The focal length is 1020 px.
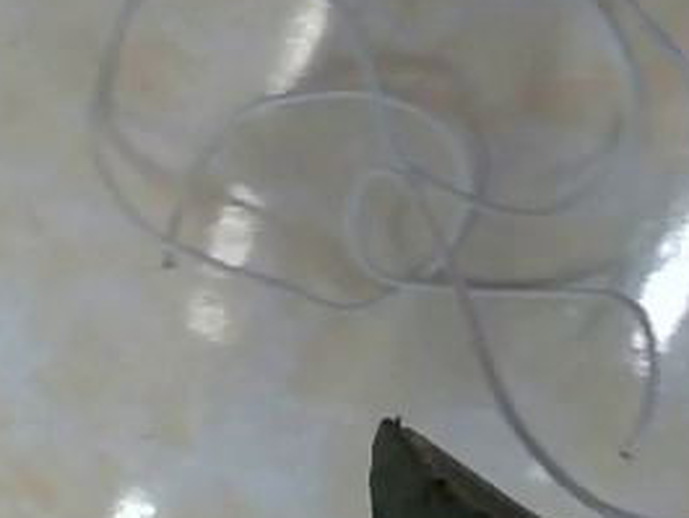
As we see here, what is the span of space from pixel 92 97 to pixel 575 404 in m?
0.119

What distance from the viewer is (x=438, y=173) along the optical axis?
207 millimetres

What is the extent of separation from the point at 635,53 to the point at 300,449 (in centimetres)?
10.8

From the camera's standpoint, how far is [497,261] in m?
0.211

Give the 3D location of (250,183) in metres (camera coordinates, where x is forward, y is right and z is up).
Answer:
(0.214, -0.020, 0.016)

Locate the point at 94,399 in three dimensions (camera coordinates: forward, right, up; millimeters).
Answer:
(237, -60, -34)

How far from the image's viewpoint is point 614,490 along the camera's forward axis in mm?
223

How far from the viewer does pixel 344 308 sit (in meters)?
0.219

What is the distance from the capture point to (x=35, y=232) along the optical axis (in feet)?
0.741

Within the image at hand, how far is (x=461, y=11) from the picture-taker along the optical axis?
197mm

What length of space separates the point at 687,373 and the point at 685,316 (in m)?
0.012

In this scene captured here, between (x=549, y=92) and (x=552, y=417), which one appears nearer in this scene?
(x=549, y=92)

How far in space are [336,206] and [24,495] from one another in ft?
0.372

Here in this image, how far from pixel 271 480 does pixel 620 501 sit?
0.075 meters

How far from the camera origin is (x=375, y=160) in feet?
0.682

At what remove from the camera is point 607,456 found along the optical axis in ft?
0.723

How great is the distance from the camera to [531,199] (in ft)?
0.675

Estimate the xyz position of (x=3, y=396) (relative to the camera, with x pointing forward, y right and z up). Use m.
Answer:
(0.242, -0.084, -0.034)

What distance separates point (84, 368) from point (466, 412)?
0.289 ft
